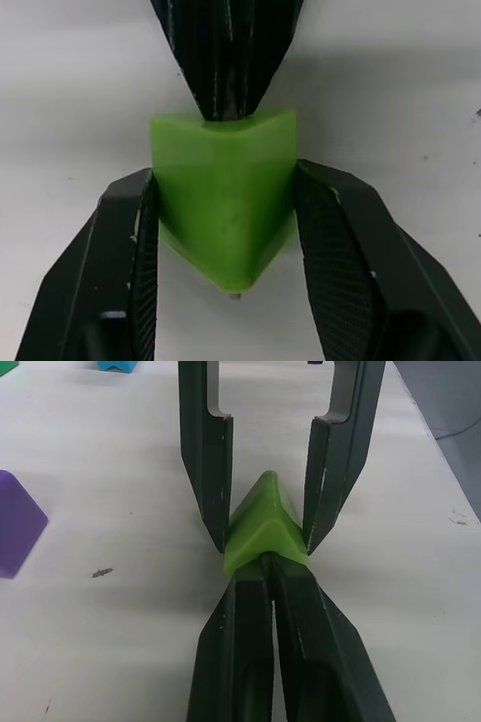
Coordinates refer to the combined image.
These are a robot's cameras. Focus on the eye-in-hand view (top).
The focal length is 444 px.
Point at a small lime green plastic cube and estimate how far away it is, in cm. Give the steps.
Location: (223, 183)
Edge pixels: (223, 122), (229, 290)
Span in pixels = √((229 - 223)² + (290 - 122)²) = 168 px
True span ≈ 3.1 cm
Distance from the camera = focal length · true span / span in pixels = 444 · 3.1 / 168 = 8.2 cm
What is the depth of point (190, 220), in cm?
8.5
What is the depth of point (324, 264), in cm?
7.7
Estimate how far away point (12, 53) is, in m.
0.108
